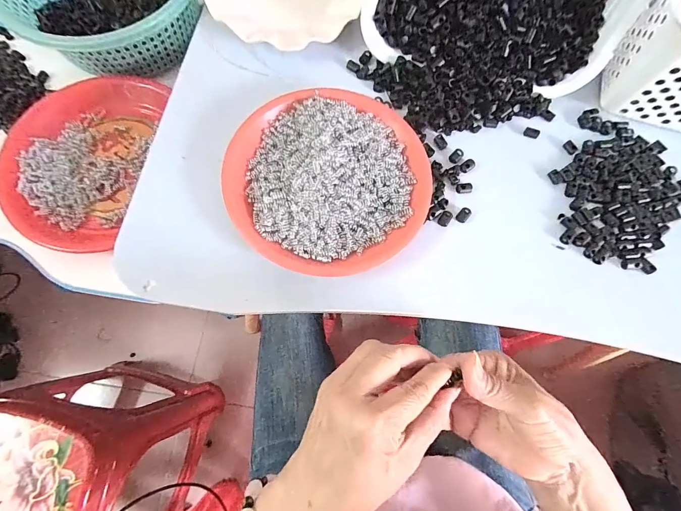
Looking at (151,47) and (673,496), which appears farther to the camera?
(673,496)

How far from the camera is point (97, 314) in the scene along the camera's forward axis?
94.4cm

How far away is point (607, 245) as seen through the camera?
33.5 centimetres

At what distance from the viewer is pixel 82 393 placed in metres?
0.878

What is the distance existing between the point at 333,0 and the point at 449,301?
1.209 ft

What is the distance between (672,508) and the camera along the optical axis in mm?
555

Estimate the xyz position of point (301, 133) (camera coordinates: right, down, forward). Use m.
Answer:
(-0.039, -0.120, 0.328)

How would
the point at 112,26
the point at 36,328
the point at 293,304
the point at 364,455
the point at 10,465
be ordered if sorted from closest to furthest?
the point at 364,455, the point at 293,304, the point at 112,26, the point at 10,465, the point at 36,328

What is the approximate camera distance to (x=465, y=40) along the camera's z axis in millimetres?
349

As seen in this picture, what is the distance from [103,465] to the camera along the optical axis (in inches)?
20.61

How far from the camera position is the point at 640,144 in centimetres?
36.6

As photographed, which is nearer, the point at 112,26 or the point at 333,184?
the point at 333,184

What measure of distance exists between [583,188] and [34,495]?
82.0 cm

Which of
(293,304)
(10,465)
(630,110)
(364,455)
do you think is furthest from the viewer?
(10,465)

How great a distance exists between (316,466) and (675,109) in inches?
19.02

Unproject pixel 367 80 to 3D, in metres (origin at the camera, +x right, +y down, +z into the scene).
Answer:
(0.031, -0.201, 0.384)

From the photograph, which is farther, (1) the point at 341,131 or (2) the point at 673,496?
(2) the point at 673,496

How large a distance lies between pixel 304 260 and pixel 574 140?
1.079ft

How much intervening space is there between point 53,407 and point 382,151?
28.41 inches

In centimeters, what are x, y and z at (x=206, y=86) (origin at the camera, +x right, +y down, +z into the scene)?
(-14.6, -18.4, 36.3)

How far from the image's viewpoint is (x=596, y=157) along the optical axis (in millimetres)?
364

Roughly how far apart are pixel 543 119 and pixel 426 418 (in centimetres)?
35.1

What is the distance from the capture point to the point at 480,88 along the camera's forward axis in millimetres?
363
